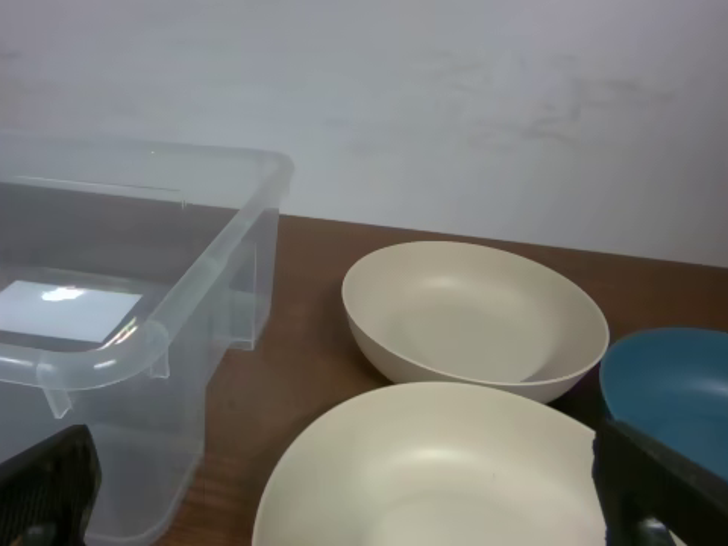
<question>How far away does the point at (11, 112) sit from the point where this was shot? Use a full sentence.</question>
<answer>The range from the camera to the point at (11, 112) is 0.624 meters.</answer>
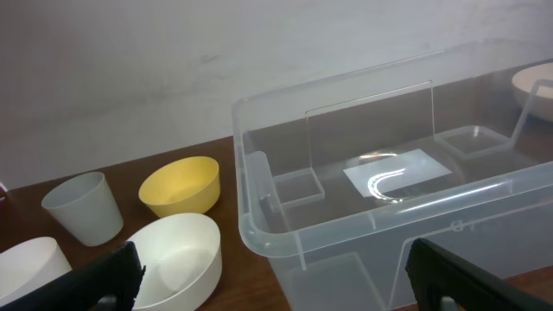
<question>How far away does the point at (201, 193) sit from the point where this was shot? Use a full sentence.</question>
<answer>The range from the camera to the point at (201, 193) is 0.378 meters.</answer>
